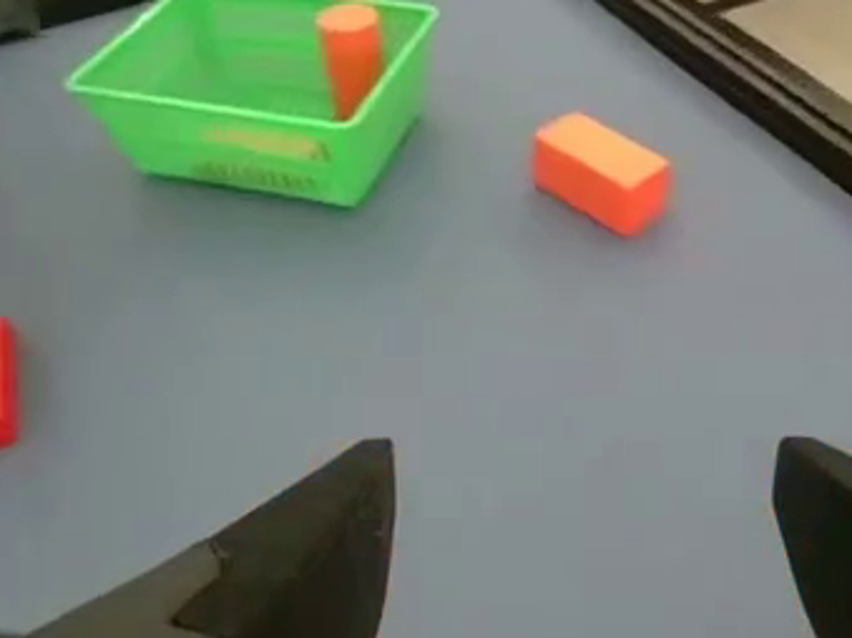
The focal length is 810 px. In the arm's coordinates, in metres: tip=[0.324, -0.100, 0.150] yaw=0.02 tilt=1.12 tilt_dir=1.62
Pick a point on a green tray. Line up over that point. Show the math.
Green tray: pixel (257, 81)
Spot straight below the gripper: below the image
Offset right in the image ≈ -0.163 m
Offset up in the image ≈ 0.355 m
Image right, in the arm's axes = (cos(yaw), sin(yaw)) = (cos(0.02), sin(0.02)) = (1.000, 0.020)
Image up, in the arm's axes = (-sin(yaw), cos(yaw)) = (-0.020, 1.000)
Move = offset right * image right + offset up * image up = -0.163 * (1.000, 0.020) + 0.355 * (-0.020, 1.000) = (-0.170, 0.352) m
New position = tip + move = (0.324, -0.100) + (-0.170, 0.352) = (0.154, 0.252) m
Distance to move = sqrt((-0.170)^2 + 0.352^2) = 0.391 m
Lined up before the move (within 0.02 m)? 0.391 >= 0.02, so no
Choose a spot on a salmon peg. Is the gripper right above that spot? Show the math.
Salmon peg: pixel (350, 59)
Spot straight below the gripper: below the image
Offset right in the image ≈ -0.096 m
Offset up in the image ≈ 0.309 m
Image right, in the arm's axes = (cos(yaw), sin(yaw)) = (cos(0.02), sin(0.02)) = (1.000, 0.020)
Image up, in the arm's axes = (-sin(yaw), cos(yaw)) = (-0.020, 1.000)
Move = offset right * image right + offset up * image up = -0.096 * (1.000, 0.020) + 0.309 * (-0.020, 1.000) = (-0.102, 0.307) m
New position = tip + move = (0.324, -0.100) + (-0.102, 0.307) = (0.222, 0.207) m
Distance to move = sqrt((-0.102)^2 + 0.307^2) = 0.324 m
Lined up (within 0.02 m)? 0.324 >= 0.02, so no
